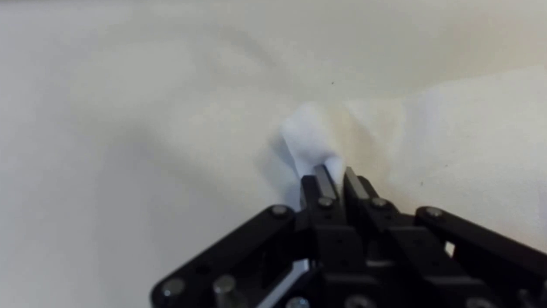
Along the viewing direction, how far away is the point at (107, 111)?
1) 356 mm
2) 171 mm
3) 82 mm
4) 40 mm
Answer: 2
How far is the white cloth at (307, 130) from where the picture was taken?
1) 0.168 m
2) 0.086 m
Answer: 1
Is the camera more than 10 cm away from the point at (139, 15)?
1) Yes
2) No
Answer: 1
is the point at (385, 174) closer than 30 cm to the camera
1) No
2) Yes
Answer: 2
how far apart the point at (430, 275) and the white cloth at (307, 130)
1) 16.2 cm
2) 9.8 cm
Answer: 2
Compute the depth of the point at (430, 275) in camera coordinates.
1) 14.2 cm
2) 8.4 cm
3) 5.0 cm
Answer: 2
